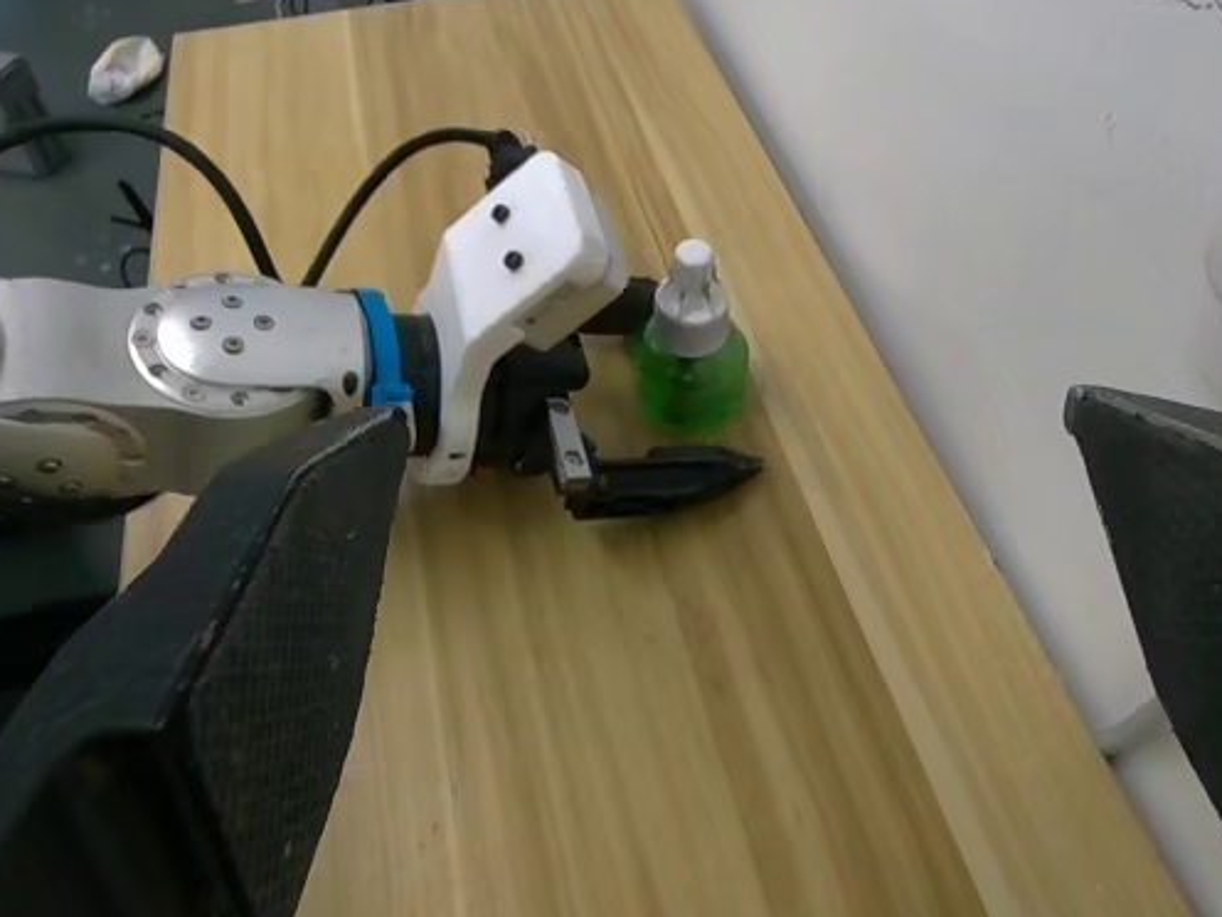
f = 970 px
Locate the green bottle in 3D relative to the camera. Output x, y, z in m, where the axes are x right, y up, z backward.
(0.012, -0.011, -0.382)
